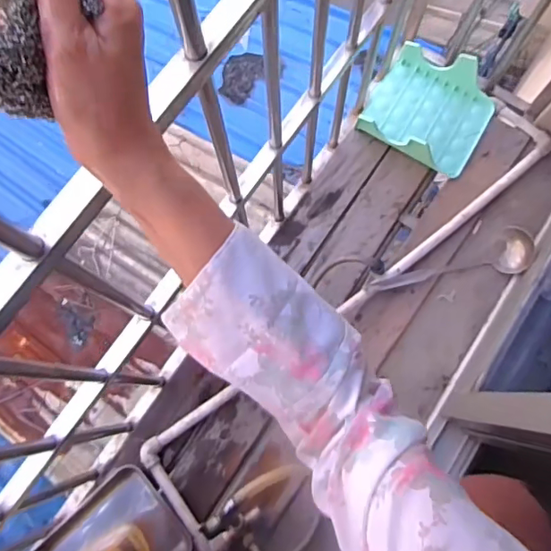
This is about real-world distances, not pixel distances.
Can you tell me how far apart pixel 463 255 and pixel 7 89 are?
0.989 m

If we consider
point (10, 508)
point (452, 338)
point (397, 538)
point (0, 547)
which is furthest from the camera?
point (452, 338)

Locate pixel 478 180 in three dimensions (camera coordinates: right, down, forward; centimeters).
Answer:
(42.6, -20.2, 111.1)

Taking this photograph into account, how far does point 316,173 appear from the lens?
1140 mm

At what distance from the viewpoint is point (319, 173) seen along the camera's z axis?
1141 millimetres

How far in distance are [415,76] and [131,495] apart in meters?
1.070

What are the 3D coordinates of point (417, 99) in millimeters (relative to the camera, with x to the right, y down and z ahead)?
(312, -387, 1146)

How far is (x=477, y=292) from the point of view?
3.527 ft

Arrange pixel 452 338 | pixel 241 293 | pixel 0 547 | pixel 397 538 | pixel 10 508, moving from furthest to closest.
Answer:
pixel 452 338 → pixel 0 547 → pixel 10 508 → pixel 241 293 → pixel 397 538

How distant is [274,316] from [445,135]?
95.1cm

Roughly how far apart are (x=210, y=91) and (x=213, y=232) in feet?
0.781

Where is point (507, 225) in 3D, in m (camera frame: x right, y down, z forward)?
(0.472, -0.102, 1.083)

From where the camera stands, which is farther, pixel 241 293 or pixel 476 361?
pixel 476 361

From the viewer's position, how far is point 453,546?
0.259 meters

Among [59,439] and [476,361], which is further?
[476,361]

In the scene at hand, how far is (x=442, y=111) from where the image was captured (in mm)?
1150

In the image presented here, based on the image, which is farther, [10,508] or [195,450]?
[195,450]

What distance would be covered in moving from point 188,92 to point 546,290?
861mm

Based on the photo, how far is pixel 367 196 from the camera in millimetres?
1122

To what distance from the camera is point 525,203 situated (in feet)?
3.608

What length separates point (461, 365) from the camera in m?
1.033

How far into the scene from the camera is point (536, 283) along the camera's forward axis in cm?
97.2

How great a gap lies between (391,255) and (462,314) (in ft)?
0.596
